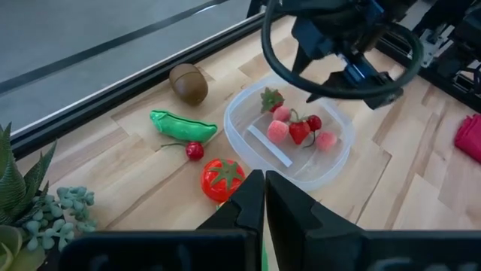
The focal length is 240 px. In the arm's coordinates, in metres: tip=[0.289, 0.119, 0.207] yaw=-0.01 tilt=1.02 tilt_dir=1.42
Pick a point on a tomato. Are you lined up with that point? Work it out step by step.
Tomato: pixel (222, 176)
Spot straight below the gripper: (211, 264)
Error right in the image ~ 0.000 m
Error up in the image ~ 0.082 m
Image right, in the arm's axes = (cos(yaw), sin(yaw)) = (cos(-0.01), sin(-0.01)) = (1.000, -0.010)
Image up, in the arm's axes = (-sin(yaw), cos(yaw)) = (0.010, 1.000)
Move = error right * image right + error up * image up = 0.000 * (1.000, -0.010) + 0.082 * (0.010, 1.000) = (0.001, 0.082) m
Goal = tip + move = (0.289, 0.119) + (0.001, 0.082) = (0.290, 0.201) m
Distance to move = sqrt(0.001**2 + 0.082**2) = 0.082 m
Lined up (within 0.02 m)? 0.082 >= 0.02, so no
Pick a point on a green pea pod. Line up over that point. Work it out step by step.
Green pea pod: pixel (189, 130)
Spot straight below the gripper: (211, 264)
Error right in the image ~ -0.046 m
Error up in the image ~ 0.155 m
Image right, in the arm's axes = (cos(yaw), sin(yaw)) = (cos(-0.01), sin(-0.01)) = (1.000, -0.010)
Image up, in the arm's axes = (-sin(yaw), cos(yaw)) = (0.010, 1.000)
Move = error right * image right + error up * image up = -0.046 * (1.000, -0.010) + 0.155 * (0.010, 1.000) = (-0.044, 0.155) m
Goal = tip + move = (0.289, 0.119) + (-0.044, 0.155) = (0.245, 0.274) m
Distance to move = sqrt((-0.044)**2 + 0.155**2) = 0.161 m
Already lined up (within 0.02 m)? 0.161 >= 0.02, so no
